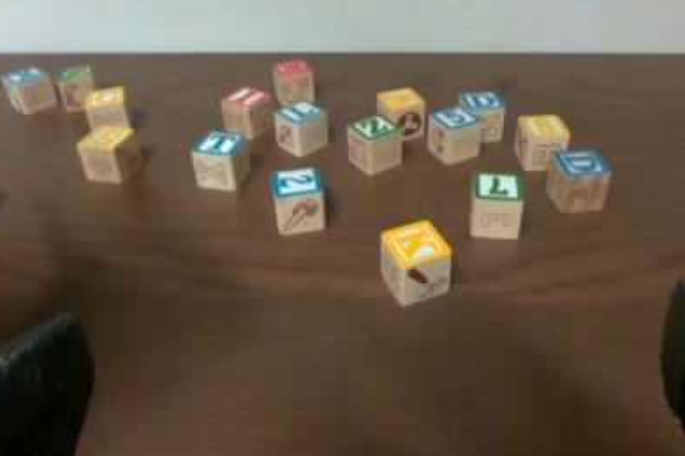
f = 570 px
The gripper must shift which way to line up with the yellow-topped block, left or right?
Right.
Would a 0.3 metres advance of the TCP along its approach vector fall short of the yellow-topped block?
No.
